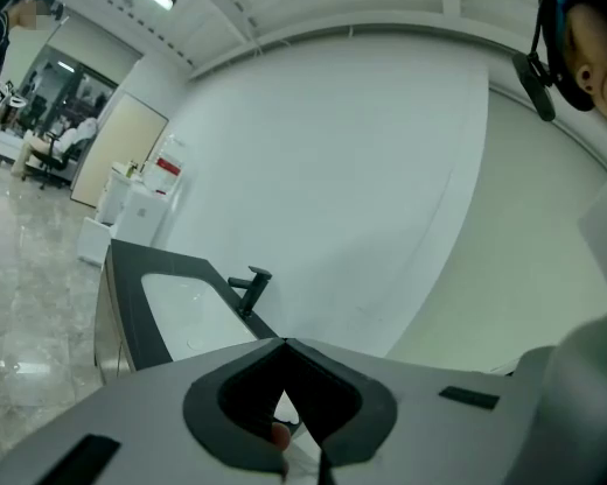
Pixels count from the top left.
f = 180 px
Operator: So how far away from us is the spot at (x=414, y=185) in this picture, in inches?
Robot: 21.2
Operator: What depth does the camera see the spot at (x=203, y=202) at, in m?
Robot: 0.961
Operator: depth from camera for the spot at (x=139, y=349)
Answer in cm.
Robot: 22.1
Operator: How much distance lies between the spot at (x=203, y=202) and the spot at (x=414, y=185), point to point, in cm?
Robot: 106.3
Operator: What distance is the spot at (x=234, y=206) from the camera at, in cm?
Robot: 83.3
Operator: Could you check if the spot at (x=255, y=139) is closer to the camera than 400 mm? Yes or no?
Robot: no
